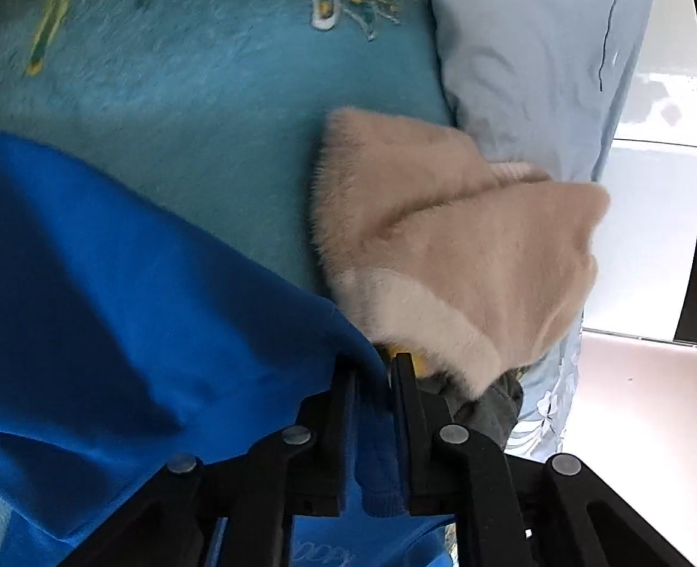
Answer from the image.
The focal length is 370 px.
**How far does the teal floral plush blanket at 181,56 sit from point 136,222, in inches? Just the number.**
3.3

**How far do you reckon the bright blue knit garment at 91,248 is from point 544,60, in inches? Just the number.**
18.6

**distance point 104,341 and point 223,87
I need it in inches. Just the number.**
4.8

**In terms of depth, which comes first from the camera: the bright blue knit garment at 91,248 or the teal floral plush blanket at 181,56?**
bright blue knit garment

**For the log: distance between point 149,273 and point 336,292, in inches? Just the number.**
4.2

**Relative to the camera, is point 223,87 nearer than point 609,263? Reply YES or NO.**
YES

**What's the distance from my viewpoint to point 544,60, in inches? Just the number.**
13.3

